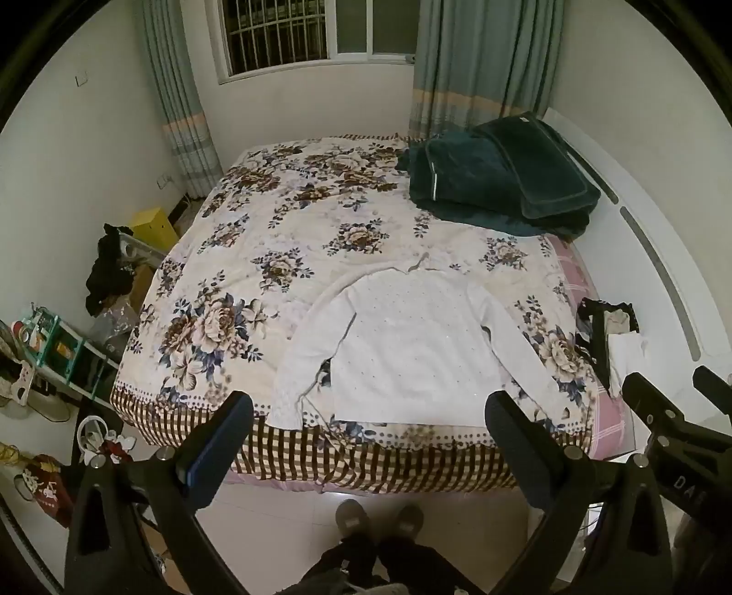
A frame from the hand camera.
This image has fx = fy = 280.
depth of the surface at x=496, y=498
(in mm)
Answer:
Somewhere near 905 mm.
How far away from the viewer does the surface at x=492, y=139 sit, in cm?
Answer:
The surface at x=492, y=139 sits about 107.3 cm away.
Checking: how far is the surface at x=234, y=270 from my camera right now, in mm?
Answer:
Close to 939 mm.
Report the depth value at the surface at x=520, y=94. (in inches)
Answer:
46.6 in.
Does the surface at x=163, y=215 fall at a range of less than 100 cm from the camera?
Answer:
no
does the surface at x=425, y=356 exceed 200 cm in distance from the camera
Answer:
no
